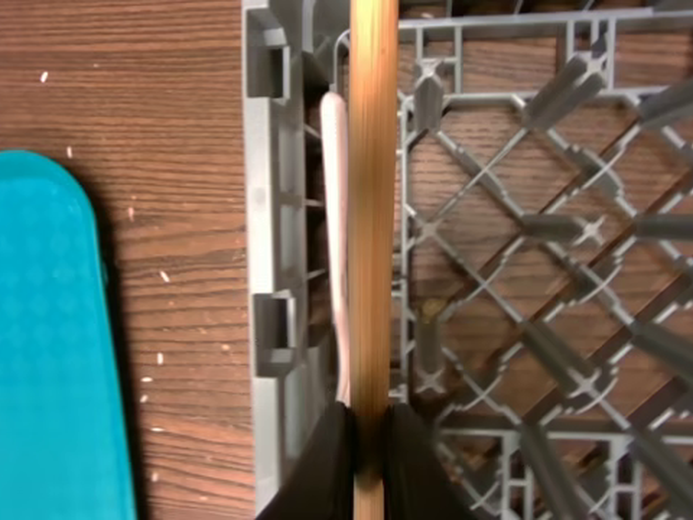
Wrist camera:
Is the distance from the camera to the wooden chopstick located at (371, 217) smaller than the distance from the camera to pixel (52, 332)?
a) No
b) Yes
b
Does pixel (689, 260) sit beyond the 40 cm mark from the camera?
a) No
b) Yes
a
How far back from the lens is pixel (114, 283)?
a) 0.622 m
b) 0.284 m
b
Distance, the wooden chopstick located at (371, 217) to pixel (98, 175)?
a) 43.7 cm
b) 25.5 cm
b
